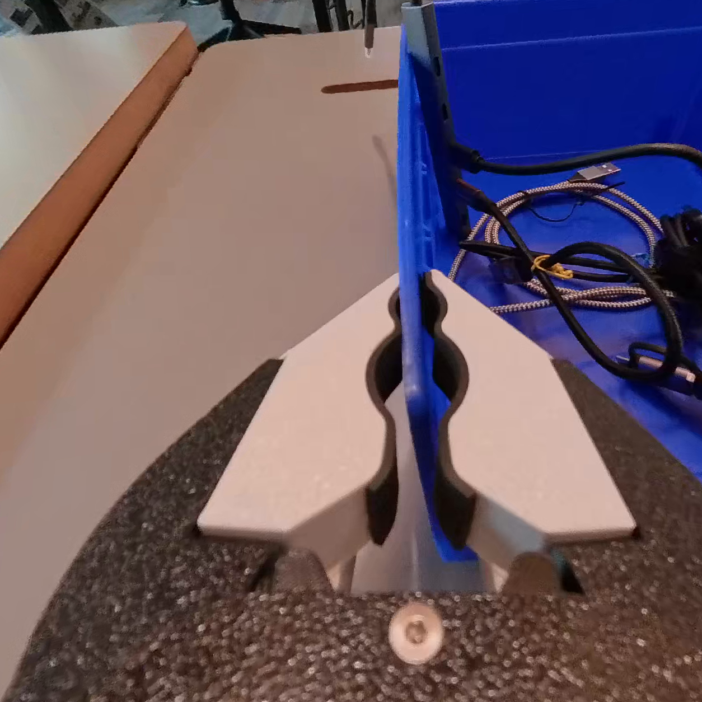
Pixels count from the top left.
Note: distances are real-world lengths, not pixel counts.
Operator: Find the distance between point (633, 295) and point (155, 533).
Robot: Roughly 0.233 meters.
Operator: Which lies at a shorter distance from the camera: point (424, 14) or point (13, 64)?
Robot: Point (424, 14) is closer.
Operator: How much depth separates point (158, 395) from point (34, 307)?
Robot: Approximately 0.059 meters.
